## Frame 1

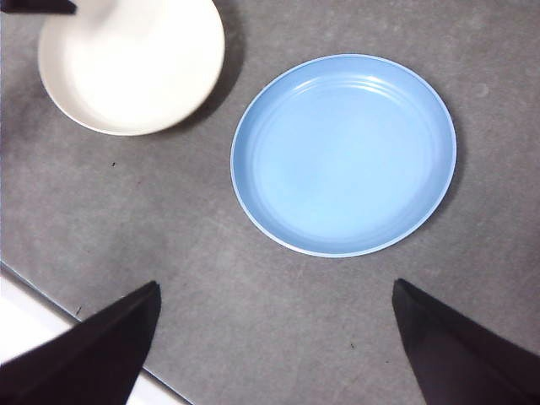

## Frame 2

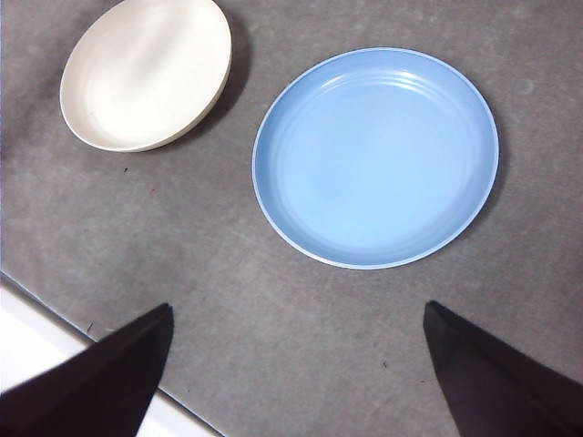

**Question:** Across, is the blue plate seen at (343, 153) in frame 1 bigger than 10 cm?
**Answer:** Yes

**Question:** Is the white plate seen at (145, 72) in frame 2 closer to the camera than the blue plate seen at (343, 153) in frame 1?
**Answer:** No

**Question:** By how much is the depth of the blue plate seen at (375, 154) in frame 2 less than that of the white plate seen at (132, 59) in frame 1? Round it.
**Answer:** 9 cm

